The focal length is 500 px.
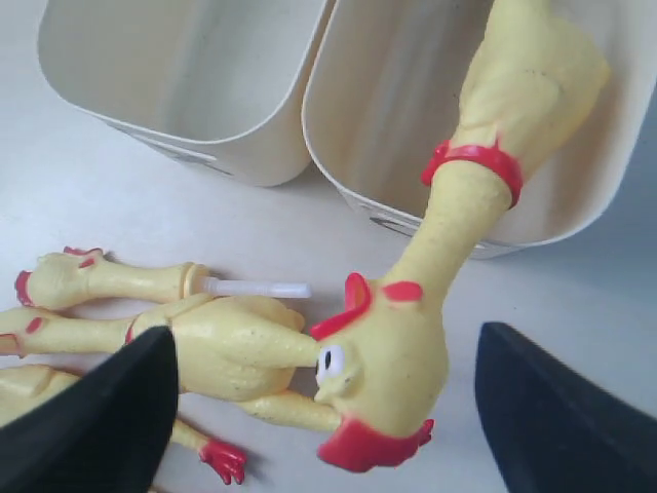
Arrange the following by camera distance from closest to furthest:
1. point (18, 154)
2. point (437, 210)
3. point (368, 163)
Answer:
point (437, 210)
point (368, 163)
point (18, 154)

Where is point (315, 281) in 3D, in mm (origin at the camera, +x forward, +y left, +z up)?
(421, 9, -48)

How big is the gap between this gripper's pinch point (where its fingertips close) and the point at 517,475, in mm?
46

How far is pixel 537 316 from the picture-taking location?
0.390m

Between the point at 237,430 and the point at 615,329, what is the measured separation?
0.301 meters

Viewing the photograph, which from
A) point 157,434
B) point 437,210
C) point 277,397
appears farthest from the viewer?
point 277,397

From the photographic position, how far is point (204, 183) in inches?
17.75

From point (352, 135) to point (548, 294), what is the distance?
19.8cm

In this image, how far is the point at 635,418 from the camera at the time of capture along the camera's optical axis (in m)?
0.076

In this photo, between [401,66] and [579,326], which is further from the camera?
[401,66]

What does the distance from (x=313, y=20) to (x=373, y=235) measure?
207 mm

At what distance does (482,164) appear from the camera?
25.8cm

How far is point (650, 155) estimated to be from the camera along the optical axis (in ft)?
1.309

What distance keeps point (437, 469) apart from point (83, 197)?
0.379m

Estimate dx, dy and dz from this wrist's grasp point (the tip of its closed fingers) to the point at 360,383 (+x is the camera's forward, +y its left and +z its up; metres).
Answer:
(0.060, -0.013, -0.025)

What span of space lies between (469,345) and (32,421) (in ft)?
1.173

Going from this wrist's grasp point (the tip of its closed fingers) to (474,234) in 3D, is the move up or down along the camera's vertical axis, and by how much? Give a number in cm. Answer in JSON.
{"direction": "up", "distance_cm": 2.7}

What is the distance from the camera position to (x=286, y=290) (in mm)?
405

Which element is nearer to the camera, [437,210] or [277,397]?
[437,210]

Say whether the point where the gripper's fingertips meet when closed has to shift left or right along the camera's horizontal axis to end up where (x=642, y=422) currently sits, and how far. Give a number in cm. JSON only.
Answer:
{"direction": "right", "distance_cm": 4.7}

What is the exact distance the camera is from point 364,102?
0.417m

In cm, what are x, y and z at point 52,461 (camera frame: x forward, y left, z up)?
(6.8, 3.6, -3.1)

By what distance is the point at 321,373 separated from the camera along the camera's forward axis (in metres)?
0.184

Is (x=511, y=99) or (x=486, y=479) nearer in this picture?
(x=511, y=99)

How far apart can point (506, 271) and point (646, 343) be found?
0.109m

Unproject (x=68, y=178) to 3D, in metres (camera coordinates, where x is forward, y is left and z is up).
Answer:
(0.471, 0.239, 0.043)

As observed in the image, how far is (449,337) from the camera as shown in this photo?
15.64 inches
